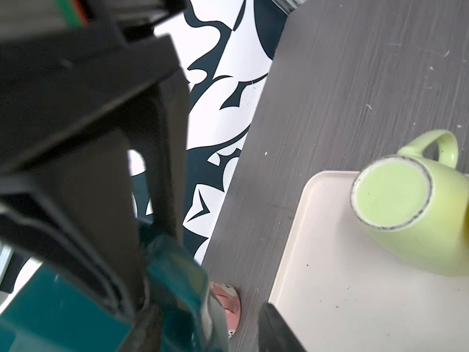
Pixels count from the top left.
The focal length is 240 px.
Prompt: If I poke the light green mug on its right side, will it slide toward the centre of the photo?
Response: Yes

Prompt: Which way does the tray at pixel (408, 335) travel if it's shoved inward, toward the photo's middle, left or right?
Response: Left

